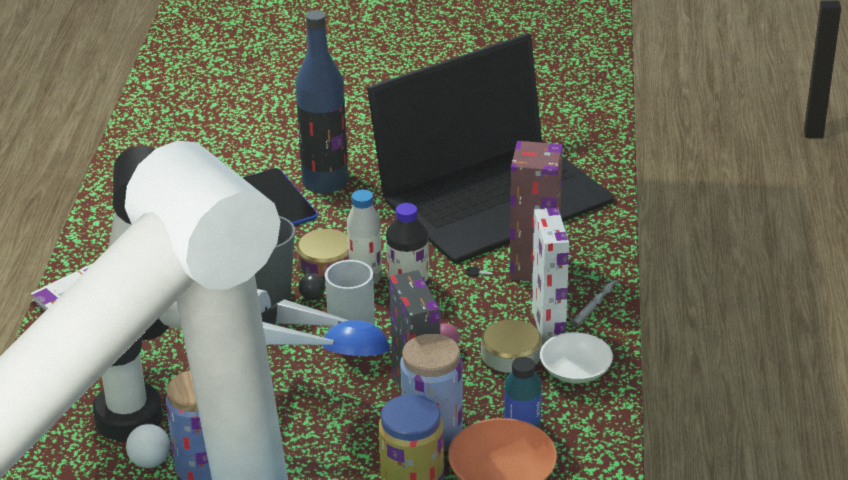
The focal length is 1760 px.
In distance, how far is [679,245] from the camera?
148.32 inches

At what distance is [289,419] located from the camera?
2.373 metres

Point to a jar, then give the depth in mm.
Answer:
(411, 439), 2185 mm

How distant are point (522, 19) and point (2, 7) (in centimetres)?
194.6

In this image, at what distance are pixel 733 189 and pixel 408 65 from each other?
1.093 m

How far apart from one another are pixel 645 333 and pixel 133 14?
6.009ft

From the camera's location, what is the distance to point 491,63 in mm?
2808

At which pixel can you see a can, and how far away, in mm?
(321, 250), 2628 mm

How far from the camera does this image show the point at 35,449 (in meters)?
2.333

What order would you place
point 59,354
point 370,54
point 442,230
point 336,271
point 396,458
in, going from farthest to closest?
point 370,54
point 442,230
point 336,271
point 396,458
point 59,354

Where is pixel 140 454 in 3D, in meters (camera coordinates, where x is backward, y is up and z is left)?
(-2.265, -0.276, 0.365)

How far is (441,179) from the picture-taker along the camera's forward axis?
9.244 feet

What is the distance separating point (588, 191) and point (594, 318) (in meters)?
0.310

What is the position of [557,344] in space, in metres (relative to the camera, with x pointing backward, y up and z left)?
(-2.464, -0.146, -0.187)

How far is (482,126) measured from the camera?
2.838 m

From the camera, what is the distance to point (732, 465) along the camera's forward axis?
10.531 ft

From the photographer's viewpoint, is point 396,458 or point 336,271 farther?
point 336,271

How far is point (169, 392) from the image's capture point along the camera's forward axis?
2.207m

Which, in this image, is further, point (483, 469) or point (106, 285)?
point (483, 469)
